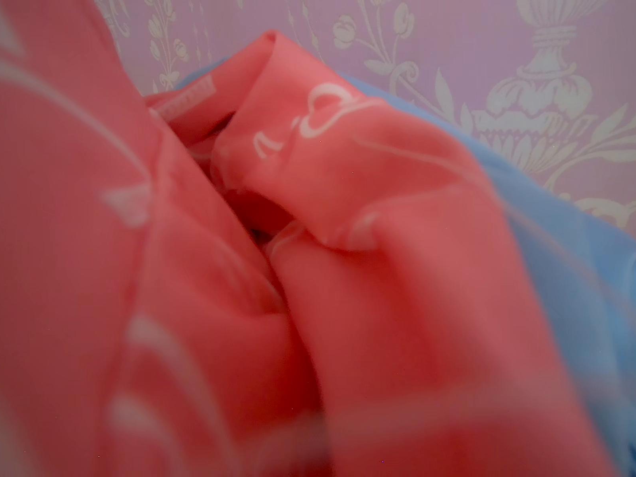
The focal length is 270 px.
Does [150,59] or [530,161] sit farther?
[150,59]

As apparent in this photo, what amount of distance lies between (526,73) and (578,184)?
98 millimetres

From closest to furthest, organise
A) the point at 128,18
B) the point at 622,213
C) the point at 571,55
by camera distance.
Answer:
1. the point at 571,55
2. the point at 622,213
3. the point at 128,18

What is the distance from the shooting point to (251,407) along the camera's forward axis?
0.201 ft

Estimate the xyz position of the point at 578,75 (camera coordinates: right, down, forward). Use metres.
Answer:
(0.183, -0.108, 0.181)

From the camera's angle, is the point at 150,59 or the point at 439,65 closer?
the point at 439,65

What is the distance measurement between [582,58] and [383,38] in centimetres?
14.2

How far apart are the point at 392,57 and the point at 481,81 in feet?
0.25

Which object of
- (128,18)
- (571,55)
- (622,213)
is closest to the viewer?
(571,55)

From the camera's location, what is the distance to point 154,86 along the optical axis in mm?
410

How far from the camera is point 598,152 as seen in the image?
0.653 ft

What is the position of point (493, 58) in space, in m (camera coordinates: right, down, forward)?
(0.135, -0.129, 0.198)

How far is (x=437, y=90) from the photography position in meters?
0.23

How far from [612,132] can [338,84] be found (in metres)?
0.23

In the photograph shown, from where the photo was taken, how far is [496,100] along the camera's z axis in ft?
0.70

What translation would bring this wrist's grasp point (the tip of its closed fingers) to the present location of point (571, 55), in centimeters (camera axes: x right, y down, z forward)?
(17.3, -16.6, 8.2)

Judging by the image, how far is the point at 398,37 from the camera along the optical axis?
22.1 centimetres

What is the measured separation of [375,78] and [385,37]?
0.100 feet

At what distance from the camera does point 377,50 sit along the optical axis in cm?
23.4

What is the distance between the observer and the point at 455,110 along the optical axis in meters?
0.23

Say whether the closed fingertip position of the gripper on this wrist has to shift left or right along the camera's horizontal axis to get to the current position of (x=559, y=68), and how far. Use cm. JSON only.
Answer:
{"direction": "right", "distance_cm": 17.1}

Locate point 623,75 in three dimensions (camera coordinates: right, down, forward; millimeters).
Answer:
(204, -102, 171)

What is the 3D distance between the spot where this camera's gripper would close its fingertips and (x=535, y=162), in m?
0.25

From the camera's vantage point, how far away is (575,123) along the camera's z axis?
19.6 cm

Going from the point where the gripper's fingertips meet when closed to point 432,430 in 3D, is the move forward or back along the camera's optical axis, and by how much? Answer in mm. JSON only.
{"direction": "back", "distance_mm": 43}

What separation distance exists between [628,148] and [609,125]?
0.072 feet

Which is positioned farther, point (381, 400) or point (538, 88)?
point (538, 88)
